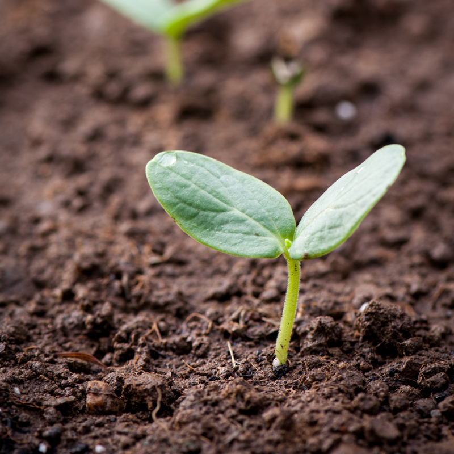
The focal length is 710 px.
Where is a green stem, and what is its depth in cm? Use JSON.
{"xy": [288, 312], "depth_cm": 16.1}
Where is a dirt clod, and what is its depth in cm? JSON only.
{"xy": [385, 327], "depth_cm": 17.1}
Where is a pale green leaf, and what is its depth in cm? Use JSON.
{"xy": [221, 204], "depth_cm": 15.7}
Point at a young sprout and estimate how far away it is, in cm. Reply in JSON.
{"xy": [267, 213], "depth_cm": 15.8}
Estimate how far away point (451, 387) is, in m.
0.158
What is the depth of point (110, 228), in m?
0.217
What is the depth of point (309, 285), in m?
0.196
